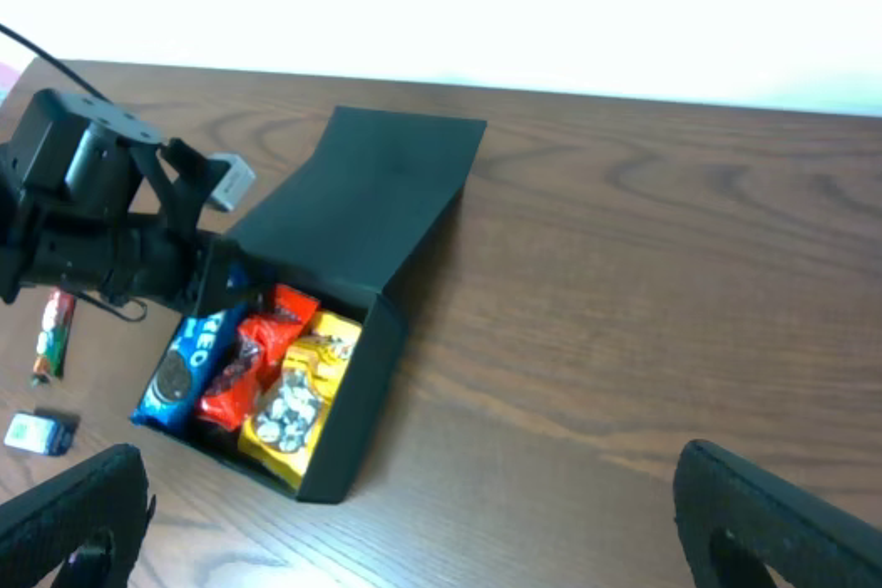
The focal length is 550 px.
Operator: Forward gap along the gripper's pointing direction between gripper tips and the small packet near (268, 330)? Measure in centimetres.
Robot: about 38.0 cm
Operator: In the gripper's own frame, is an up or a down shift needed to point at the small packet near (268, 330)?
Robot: down
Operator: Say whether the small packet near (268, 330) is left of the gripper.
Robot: yes
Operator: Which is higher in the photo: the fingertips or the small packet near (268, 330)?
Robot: the small packet near (268, 330)
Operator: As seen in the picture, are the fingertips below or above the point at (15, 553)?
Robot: above
